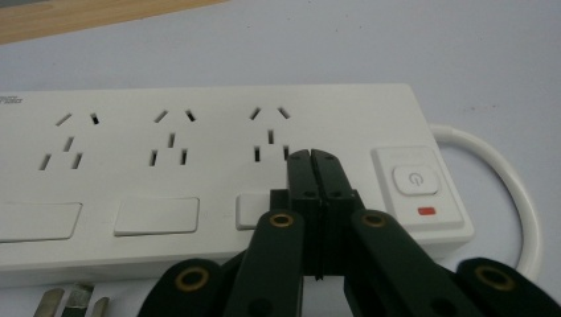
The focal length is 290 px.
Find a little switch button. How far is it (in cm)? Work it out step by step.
Pixel: (416, 178)
Endpoints: (394, 180), (437, 180)
Apparent size = 437 − 394 = 43 px
Physical size ≈ 1.8 cm
Depth = focal length × physical size / apparent size = 290 × 1.8 / 43 = 12.1 cm
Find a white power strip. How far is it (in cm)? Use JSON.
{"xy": [143, 169], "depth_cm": 11.8}
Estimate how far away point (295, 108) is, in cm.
13.9
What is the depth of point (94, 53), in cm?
19.5
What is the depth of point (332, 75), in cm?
19.1
